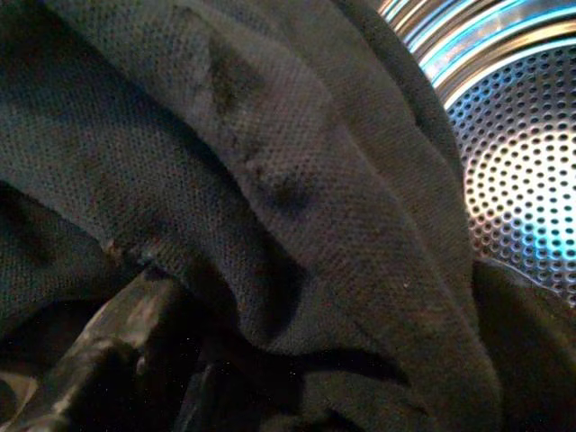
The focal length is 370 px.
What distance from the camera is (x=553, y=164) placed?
416 mm

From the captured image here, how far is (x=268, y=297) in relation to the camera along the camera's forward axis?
0.229ft

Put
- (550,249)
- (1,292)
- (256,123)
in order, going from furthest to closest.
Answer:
(550,249) → (1,292) → (256,123)

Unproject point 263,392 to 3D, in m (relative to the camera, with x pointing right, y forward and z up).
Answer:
(-0.006, 0.094, -0.047)

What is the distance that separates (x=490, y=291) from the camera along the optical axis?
74 millimetres

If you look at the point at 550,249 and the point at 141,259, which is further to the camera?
the point at 550,249

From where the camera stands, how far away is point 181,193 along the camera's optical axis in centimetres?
6.1

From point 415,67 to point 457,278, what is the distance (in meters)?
0.054

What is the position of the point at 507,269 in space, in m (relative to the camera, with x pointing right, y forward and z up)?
(0.047, 0.077, -0.012)

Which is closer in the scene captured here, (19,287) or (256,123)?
(256,123)

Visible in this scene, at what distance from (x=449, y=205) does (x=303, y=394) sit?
0.056 m

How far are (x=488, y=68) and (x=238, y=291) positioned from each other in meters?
0.500

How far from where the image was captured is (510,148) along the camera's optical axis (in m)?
0.442

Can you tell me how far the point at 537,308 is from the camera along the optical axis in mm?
65

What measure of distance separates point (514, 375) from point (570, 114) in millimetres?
453

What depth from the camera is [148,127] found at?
6.1 centimetres

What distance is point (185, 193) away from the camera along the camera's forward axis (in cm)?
6.1

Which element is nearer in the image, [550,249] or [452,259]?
[452,259]

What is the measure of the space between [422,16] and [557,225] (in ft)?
0.944

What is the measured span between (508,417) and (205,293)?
0.059 meters

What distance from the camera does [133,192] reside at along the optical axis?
0.062 meters

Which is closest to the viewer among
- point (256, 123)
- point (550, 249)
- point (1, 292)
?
point (256, 123)

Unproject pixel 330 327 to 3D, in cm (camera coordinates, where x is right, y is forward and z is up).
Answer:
(0.8, 6.6, -2.1)
